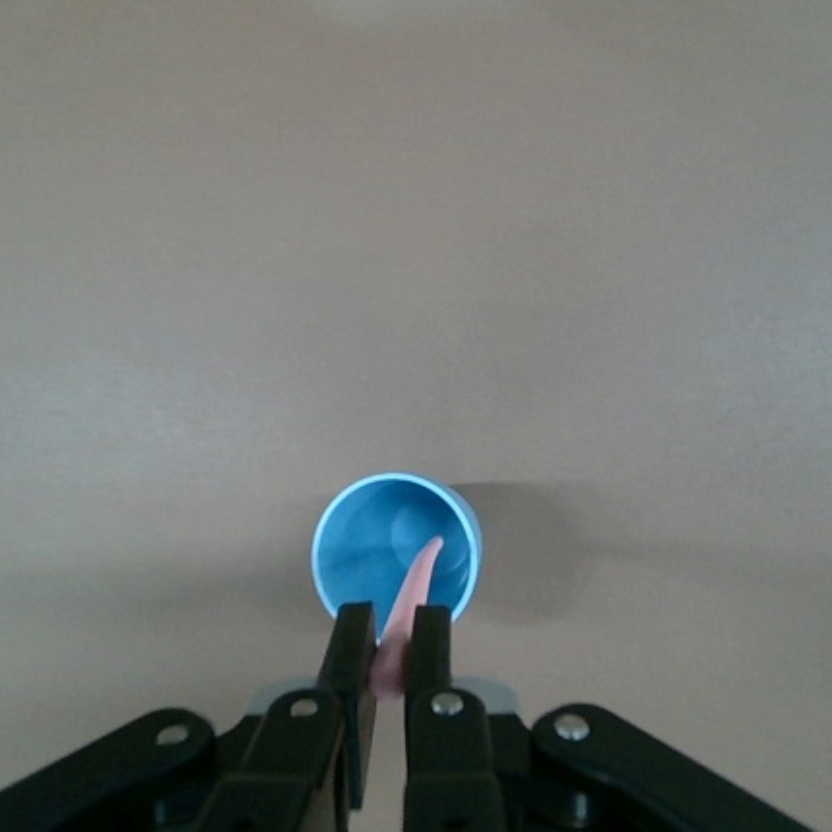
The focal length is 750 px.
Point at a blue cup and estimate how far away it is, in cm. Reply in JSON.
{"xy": [375, 526], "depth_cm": 41.4}
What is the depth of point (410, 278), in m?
0.453
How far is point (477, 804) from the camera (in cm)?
8.7
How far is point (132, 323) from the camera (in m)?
0.480
